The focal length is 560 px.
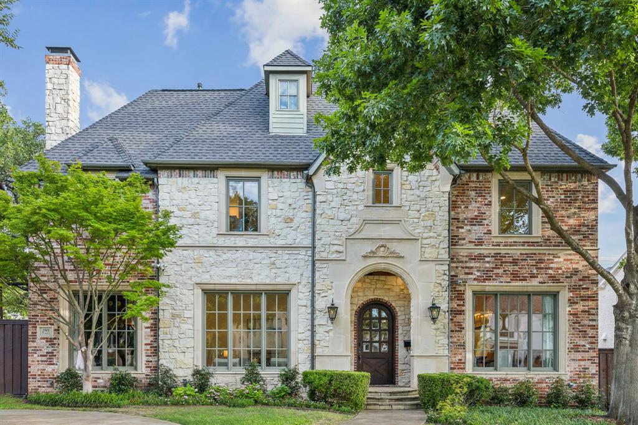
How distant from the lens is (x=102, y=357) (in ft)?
44.2

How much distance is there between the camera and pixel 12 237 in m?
12.9

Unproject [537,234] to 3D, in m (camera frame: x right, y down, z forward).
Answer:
(5.38, 0.54, 13.74)

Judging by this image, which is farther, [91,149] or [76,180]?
[91,149]

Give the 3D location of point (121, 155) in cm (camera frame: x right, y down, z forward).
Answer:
(-500, -144, 1410)

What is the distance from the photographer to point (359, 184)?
13.4 metres

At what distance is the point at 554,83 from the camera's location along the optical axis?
11.9 metres

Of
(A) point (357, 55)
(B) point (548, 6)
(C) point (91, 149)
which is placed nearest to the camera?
(B) point (548, 6)

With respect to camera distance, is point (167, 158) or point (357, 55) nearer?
point (357, 55)

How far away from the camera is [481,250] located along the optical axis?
1368cm

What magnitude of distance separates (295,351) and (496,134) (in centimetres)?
722

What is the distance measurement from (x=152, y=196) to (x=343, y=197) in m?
4.72

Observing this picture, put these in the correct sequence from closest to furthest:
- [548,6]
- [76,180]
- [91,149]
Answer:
[548,6], [76,180], [91,149]

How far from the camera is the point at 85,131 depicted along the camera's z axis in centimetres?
1510

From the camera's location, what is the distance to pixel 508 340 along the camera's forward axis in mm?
13734

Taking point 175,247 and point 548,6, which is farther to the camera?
point 175,247

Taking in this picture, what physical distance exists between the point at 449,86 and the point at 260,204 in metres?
6.01

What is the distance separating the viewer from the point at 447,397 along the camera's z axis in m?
11.6

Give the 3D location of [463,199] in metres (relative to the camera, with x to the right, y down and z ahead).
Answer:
(3.57, -0.32, 13.80)

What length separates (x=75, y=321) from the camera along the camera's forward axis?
13.4 m

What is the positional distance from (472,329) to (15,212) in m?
10.6

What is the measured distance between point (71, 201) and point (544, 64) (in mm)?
9207

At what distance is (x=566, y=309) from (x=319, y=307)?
6013mm
